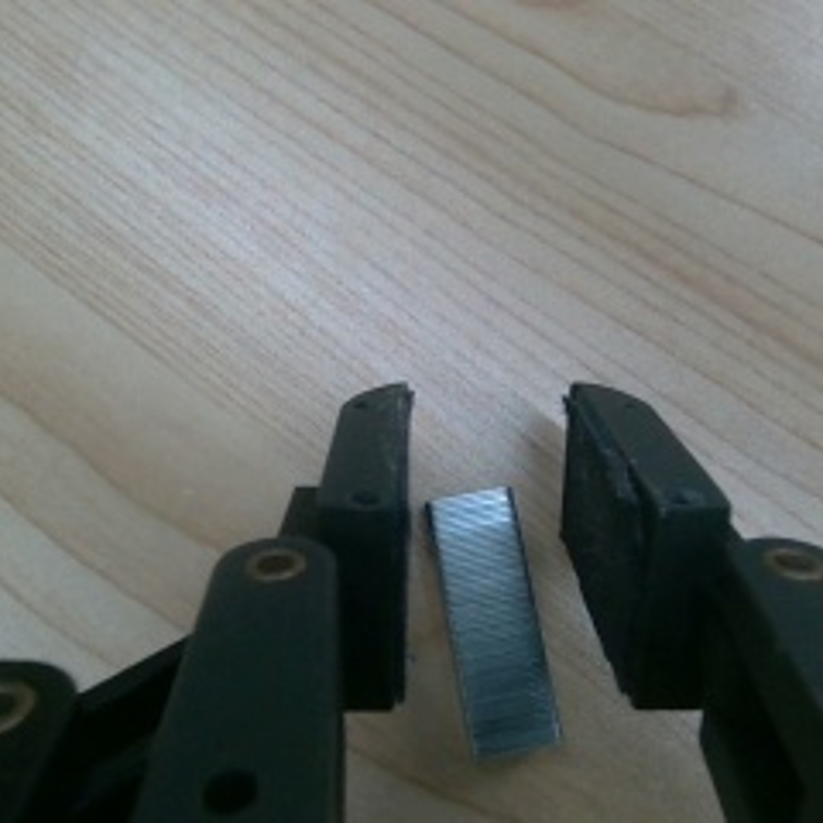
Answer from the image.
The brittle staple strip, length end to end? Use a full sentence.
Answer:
The real-world length of the brittle staple strip comes to approximately 1.4 inches.
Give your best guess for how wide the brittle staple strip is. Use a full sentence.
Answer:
The brittle staple strip measures 0.5 inches across.
